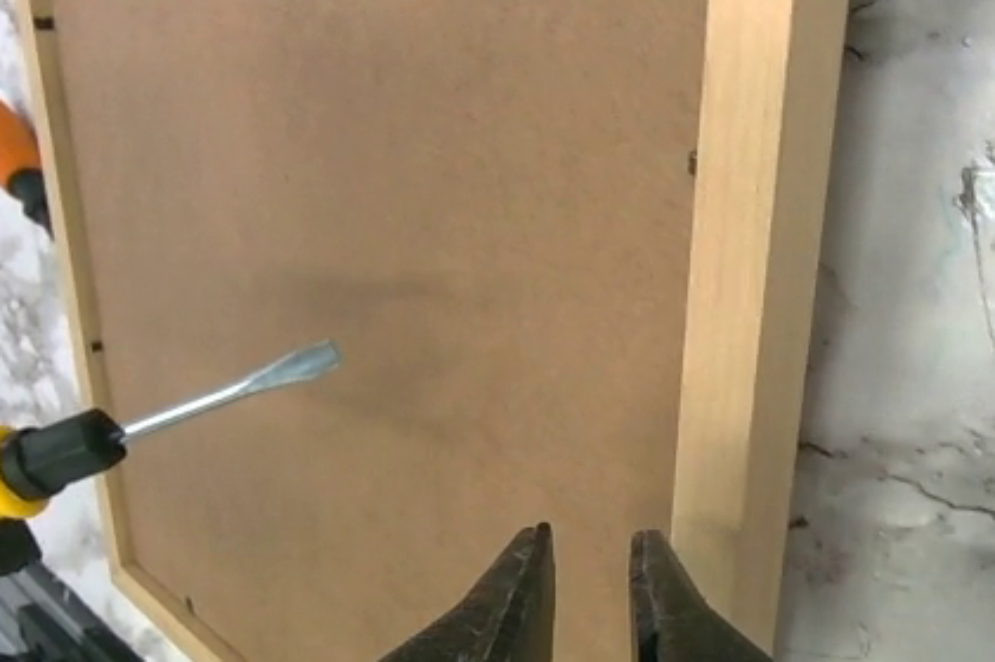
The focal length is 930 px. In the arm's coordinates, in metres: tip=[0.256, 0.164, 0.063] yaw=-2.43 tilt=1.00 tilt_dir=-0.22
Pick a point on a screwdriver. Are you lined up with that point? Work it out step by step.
Screwdriver: at (3, 474)
Going straight down, the gripper lands at: (685, 523)
Gap right in the picture ≈ -0.099 m
Gap up in the picture ≈ 0.010 m
Picture right, in the arm's axes = (cos(yaw), sin(yaw)) = (cos(-2.43), sin(-2.43)) = (-0.757, -0.653)
Picture up, in the arm's axes = (-sin(yaw), cos(yaw)) = (0.653, -0.757)
Move = gap right × picture right + gap up × picture up = -0.099 × (-0.757, -0.653) + 0.010 × (0.653, -0.757) = (0.081, 0.057) m
Target = tip + move = (0.256, 0.164) + (0.081, 0.057) = (0.337, 0.221) m
Distance to move = √(0.081² + 0.057²) = 0.099 m
Lined up (within 0.02 m)? 0.099 ≥ 0.02, so no
